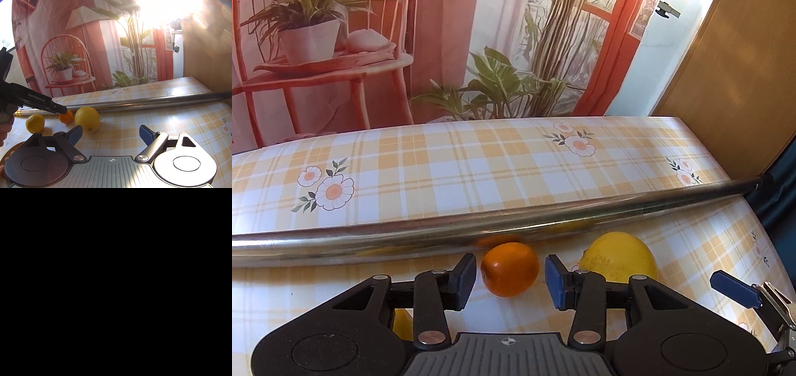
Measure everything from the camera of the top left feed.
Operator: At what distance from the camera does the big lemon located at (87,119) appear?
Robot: The camera is 0.202 metres from the big lemon located at (87,119).
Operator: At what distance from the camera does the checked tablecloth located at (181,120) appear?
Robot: The camera is 0.195 metres from the checked tablecloth located at (181,120).
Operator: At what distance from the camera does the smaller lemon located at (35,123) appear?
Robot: The camera is 0.234 metres from the smaller lemon located at (35,123).
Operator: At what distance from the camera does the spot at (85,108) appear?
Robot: The camera is 0.220 metres from the spot at (85,108).
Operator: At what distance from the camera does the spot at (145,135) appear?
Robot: The camera is 0.118 metres from the spot at (145,135).
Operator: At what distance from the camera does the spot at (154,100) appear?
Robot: The camera is 0.240 metres from the spot at (154,100).
